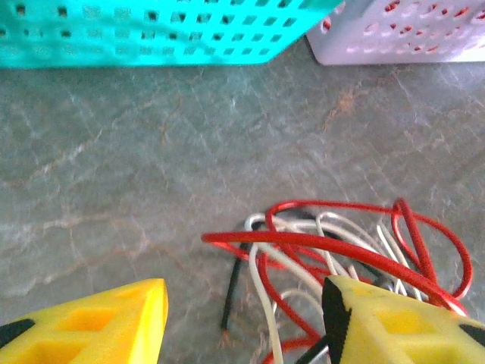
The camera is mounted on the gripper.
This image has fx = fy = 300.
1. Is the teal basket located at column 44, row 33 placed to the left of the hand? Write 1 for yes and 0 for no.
1
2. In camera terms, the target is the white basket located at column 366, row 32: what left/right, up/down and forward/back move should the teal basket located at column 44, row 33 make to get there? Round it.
0.15 m to the right; 0.03 m up; 0.06 m forward.
